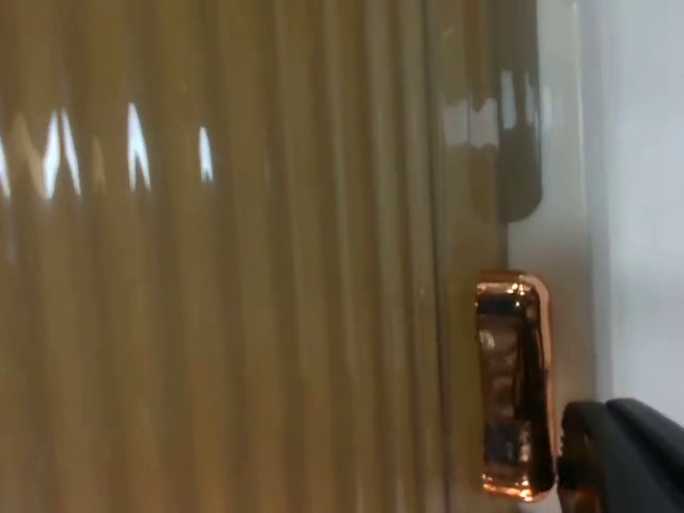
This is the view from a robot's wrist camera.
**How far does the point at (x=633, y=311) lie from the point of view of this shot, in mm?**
245

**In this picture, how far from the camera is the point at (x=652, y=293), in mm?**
241

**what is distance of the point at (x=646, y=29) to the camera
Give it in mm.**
232

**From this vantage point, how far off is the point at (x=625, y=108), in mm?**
239

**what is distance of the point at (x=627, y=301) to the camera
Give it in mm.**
246

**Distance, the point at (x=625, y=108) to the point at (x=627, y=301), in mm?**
71

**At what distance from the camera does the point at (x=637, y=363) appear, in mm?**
247

